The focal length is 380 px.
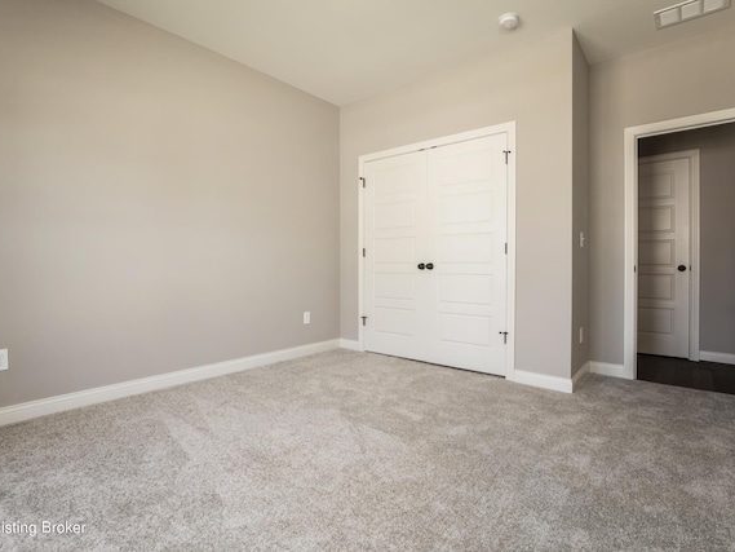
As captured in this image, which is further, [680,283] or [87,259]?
[680,283]

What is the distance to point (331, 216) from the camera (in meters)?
4.31

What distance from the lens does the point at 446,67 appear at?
350 cm

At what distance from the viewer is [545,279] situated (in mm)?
3067

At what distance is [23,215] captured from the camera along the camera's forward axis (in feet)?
7.41

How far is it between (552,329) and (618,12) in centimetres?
228

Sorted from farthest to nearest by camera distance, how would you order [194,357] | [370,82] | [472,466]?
[370,82] > [194,357] > [472,466]

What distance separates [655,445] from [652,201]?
310 centimetres

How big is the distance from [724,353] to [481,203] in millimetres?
2892

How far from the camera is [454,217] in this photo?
356 centimetres

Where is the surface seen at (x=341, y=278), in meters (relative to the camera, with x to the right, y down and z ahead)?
(-0.30, 0.03, 4.41)

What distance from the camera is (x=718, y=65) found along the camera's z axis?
2.98m

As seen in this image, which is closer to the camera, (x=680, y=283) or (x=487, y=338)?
(x=487, y=338)

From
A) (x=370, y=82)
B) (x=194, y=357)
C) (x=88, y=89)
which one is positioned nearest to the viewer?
(x=88, y=89)

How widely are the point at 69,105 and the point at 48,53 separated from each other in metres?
0.31

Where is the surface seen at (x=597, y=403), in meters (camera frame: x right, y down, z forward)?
(1.57, 0.88, 2.70)

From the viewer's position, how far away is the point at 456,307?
3.56 metres

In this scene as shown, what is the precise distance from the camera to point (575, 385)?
305cm

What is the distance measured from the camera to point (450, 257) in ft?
11.8

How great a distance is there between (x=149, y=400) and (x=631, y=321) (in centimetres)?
385

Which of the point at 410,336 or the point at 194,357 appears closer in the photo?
the point at 194,357

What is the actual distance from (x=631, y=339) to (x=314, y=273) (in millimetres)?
2960

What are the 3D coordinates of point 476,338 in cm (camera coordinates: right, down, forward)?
(96, 55, 344)
